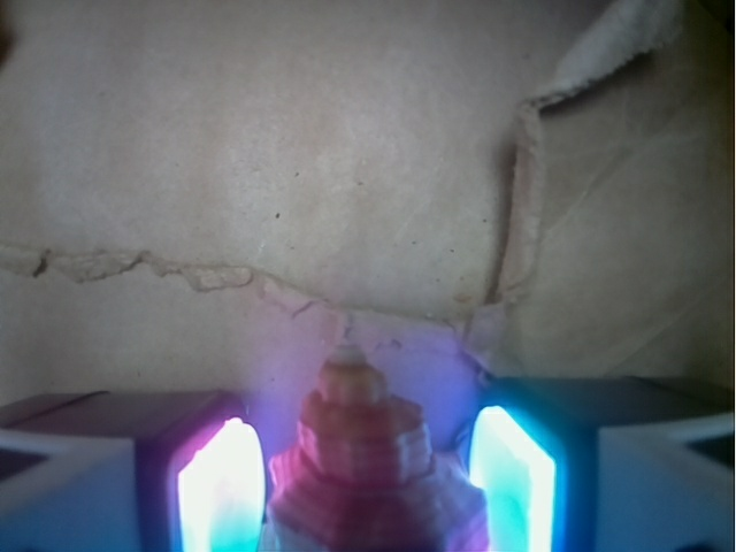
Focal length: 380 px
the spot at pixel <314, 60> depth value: 70 mm.
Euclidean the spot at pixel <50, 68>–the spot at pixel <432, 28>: 73 mm.
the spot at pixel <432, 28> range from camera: 70 mm.
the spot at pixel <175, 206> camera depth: 72 mm.
